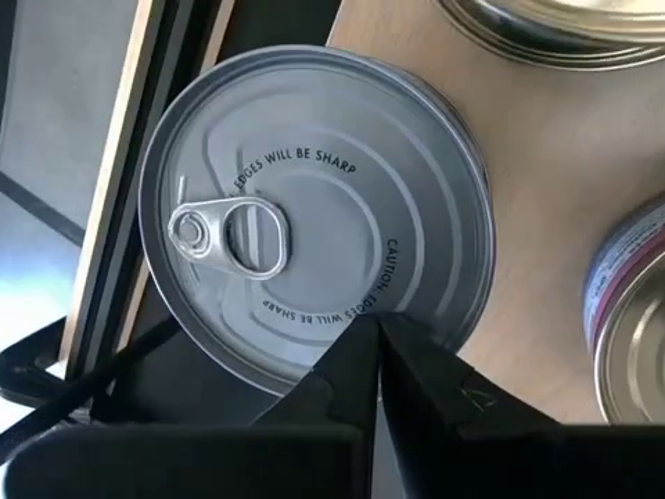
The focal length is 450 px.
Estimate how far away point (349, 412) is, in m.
0.06
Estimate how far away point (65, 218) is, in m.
1.37
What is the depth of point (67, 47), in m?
1.18
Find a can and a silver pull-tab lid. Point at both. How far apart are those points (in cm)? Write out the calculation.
Can: at (316, 222), depth ≈ 10.6 cm
Silver pull-tab lid: at (200, 221), depth ≈ 11.2 cm
Gap across the image ≈ 2.9 cm
Depth gap = 11.2 - 10.6 = 0.6 cm
Distance = √(gap across the image² + depth gap²) = √(2.9² + 0.6²) = 3.0 cm
